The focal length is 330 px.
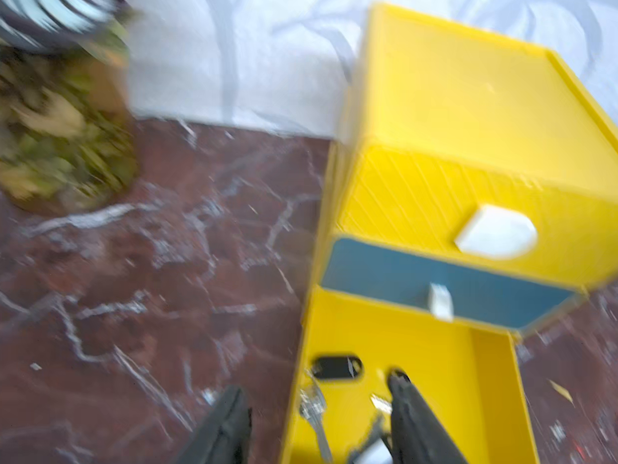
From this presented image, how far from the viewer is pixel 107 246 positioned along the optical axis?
358 millimetres

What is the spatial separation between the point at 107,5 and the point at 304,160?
31.5 centimetres

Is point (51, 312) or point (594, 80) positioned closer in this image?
point (51, 312)

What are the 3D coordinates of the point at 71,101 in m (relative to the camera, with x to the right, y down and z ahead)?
(-0.213, -0.111, 0.300)

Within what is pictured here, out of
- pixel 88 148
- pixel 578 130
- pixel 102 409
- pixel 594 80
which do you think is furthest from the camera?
pixel 594 80

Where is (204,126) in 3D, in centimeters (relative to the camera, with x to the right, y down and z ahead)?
(-15.6, -15.0, 50.1)

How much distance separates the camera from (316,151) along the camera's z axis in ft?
1.679

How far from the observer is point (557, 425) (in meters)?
0.331

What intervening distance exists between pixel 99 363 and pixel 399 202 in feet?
0.915

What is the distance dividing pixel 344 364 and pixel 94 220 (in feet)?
0.995

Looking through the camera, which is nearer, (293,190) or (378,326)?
(378,326)

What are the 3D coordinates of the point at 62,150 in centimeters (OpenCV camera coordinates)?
(-23.6, -7.4, 32.4)

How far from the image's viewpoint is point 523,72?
0.267 m

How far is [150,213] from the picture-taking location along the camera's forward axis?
1.291 feet

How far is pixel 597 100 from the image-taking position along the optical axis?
0.558 metres

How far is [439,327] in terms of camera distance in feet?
1.199

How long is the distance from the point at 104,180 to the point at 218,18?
245mm

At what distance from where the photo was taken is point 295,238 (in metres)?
0.408

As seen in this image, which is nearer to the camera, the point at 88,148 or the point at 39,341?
the point at 39,341

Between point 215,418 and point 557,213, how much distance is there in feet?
0.661

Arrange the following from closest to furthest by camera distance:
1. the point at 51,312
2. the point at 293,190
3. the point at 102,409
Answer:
1. the point at 102,409
2. the point at 51,312
3. the point at 293,190

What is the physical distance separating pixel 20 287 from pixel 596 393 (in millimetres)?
588

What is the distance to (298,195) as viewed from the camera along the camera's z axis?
1.477 feet
